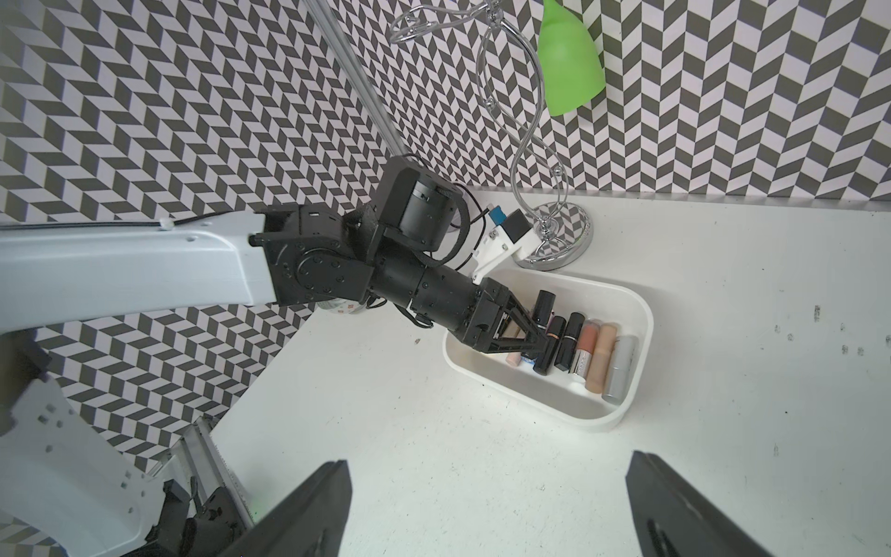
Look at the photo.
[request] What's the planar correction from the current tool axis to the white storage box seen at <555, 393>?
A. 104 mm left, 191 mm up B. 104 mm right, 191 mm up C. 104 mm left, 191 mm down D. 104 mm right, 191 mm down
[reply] D.
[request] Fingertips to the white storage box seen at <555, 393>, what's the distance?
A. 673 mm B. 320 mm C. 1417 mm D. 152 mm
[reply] B.
